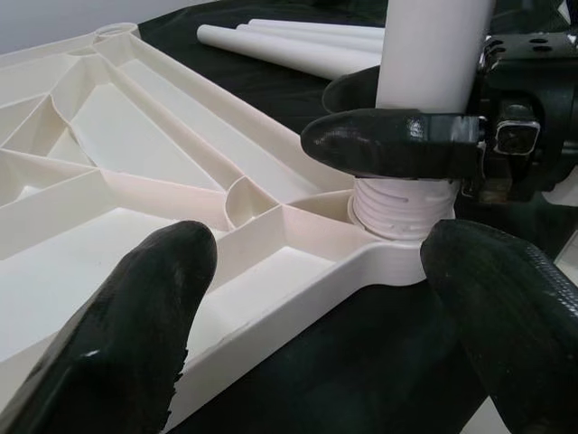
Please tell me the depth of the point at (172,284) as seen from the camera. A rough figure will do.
8 cm
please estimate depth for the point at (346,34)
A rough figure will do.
40 cm
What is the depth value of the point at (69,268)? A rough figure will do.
20 cm
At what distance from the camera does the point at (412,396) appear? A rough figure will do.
16 cm
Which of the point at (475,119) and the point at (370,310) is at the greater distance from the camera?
The point at (370,310)
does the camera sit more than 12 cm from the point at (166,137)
Yes
